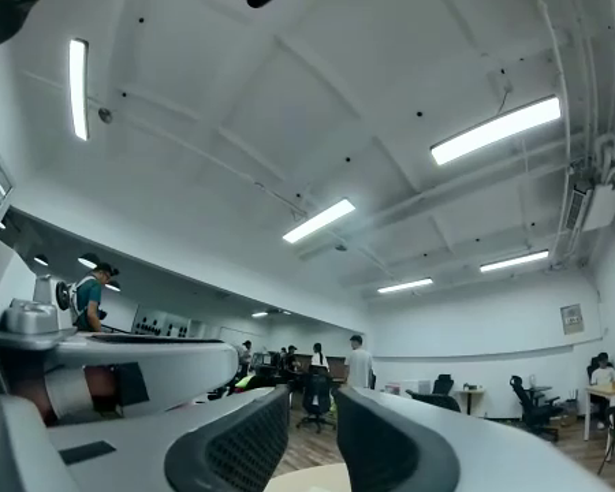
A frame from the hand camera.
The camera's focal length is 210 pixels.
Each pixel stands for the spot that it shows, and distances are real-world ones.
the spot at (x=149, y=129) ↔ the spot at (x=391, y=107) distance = 2.9 m
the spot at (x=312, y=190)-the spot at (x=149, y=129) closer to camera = the spot at (x=149, y=129)
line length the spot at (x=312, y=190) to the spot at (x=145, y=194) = 2.9 m
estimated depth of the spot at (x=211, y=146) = 3.0 m
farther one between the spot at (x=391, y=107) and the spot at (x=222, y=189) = the spot at (x=222, y=189)
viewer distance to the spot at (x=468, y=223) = 3.1 m
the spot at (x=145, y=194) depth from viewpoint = 3.1 m
